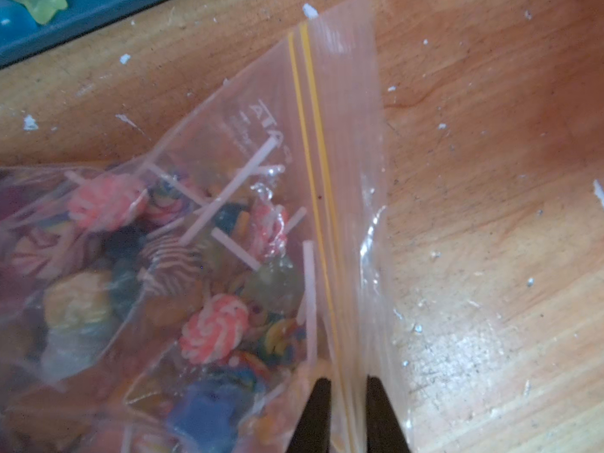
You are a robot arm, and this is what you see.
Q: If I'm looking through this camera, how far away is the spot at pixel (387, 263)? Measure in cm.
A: 12.1cm.
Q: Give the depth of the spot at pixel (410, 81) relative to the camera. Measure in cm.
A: The depth is 12.3cm.
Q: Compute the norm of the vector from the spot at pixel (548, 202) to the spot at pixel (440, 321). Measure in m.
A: Around 0.068m.
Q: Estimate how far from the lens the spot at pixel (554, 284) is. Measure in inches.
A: That's 4.3in.
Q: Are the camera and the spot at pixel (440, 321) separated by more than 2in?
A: yes
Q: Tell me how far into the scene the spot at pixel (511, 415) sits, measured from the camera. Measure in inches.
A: It's 4.4in away.
